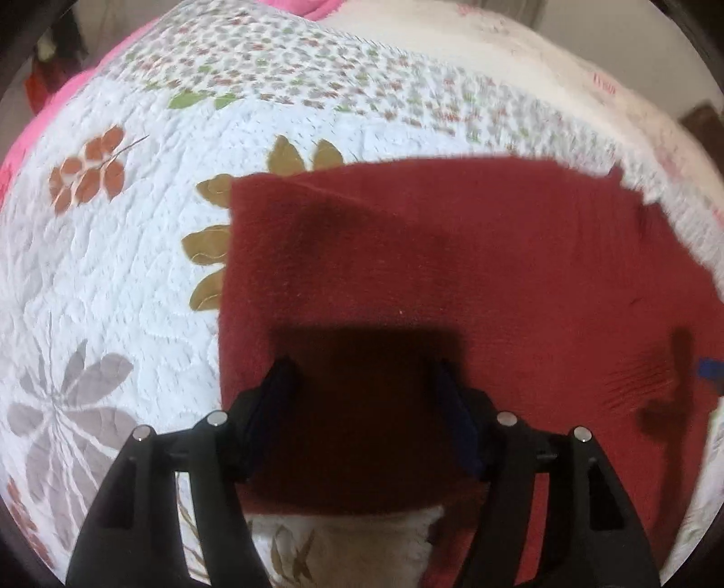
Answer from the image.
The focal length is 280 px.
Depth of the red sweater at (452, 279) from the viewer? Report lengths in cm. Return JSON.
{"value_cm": 12.8}
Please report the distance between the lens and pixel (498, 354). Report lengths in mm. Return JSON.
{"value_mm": 124}
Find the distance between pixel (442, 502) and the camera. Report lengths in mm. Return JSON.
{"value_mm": 105}
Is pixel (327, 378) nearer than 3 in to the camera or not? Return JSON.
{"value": false}
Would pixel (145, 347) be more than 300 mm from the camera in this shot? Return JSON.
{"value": false}
